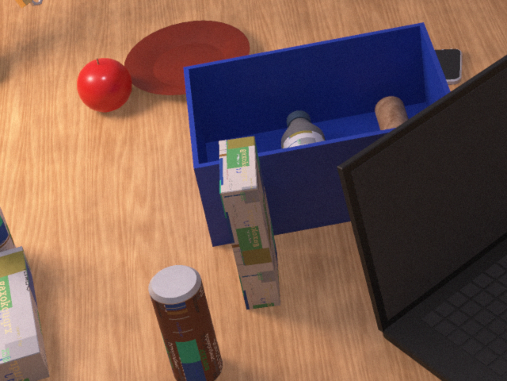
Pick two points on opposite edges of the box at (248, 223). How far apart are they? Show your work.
Actual span ≈ 19.0 cm
Endpoints: (232, 139), (265, 307)
Span in pixels = √((265 - 232)² + (307 - 139)²) = 171 px
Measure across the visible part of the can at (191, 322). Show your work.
Actual span ≈ 5.1 cm
Endpoints: (160, 331), (210, 318)
Span in pixels = √((210 - 160)² + (331 - 318)²) = 52 px
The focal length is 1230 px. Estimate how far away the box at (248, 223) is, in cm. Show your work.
Depth = focal length × actual span / span in pixels = 1230 × 19.0 / 171 = 136.7 cm
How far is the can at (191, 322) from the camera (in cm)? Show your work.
Depth = focal length × actual span / span in pixels = 1230 × 5.1 / 52 = 120.6 cm
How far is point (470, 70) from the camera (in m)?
1.62
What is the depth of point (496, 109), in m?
1.28
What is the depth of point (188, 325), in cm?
121.7
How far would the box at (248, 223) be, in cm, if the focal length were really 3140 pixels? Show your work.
Depth = focal length × actual span / span in pixels = 3140 × 19.0 / 171 = 348.9 cm
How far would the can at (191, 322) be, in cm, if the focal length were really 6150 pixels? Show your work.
Depth = focal length × actual span / span in pixels = 6150 × 5.1 / 52 = 603.2 cm
